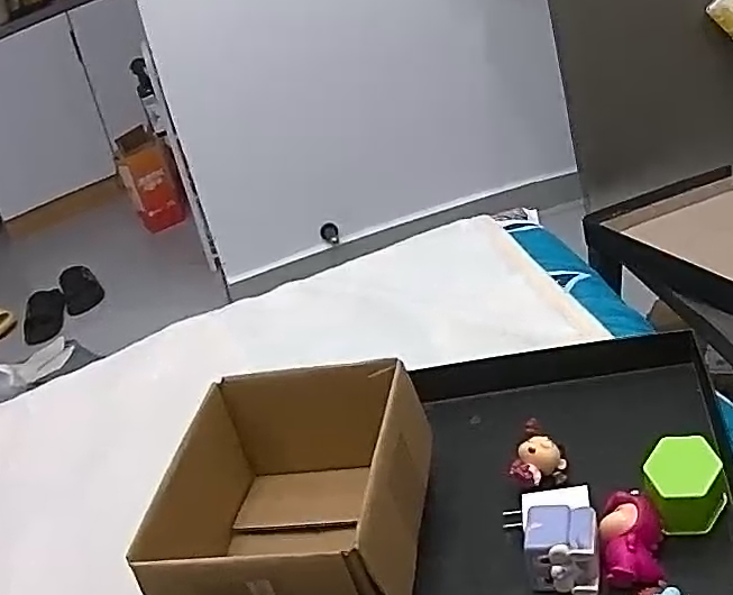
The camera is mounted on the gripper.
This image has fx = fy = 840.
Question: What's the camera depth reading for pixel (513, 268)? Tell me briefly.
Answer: 33.8 in or so.

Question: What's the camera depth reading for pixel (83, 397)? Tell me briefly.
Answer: 34.9 in or so.

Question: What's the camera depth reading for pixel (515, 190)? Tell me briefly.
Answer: 78.9 in or so.

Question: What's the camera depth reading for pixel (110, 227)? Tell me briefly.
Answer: 105.8 in or so.

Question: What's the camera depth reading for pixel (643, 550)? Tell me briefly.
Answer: 18.8 in or so.

